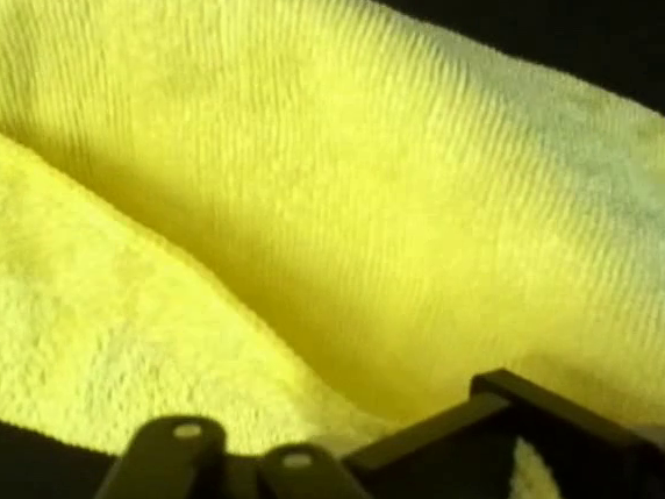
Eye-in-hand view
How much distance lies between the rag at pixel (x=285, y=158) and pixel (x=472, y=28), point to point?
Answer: 6.7cm
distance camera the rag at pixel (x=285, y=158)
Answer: 18.4cm
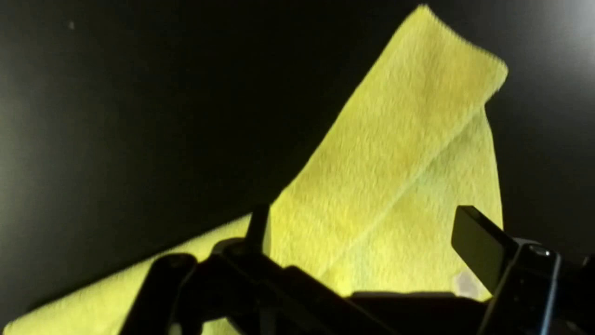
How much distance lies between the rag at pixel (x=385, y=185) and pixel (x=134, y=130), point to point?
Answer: 17.1cm
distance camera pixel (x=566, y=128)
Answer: 29.1cm
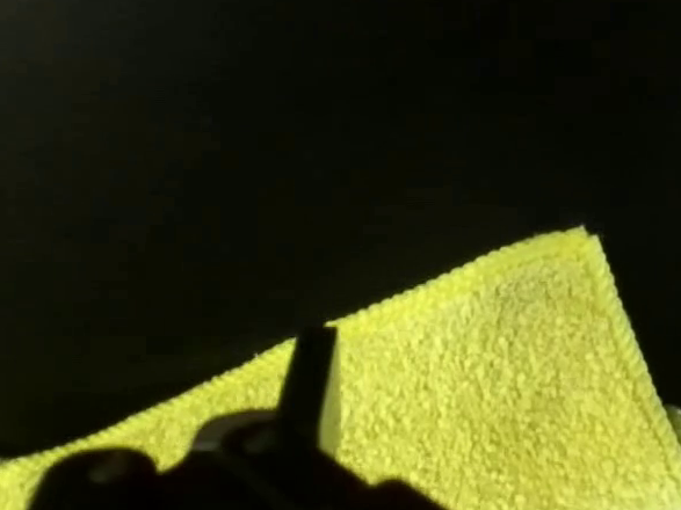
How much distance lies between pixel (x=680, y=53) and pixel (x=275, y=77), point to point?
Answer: 9.3cm
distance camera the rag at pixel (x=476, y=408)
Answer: 22.2cm
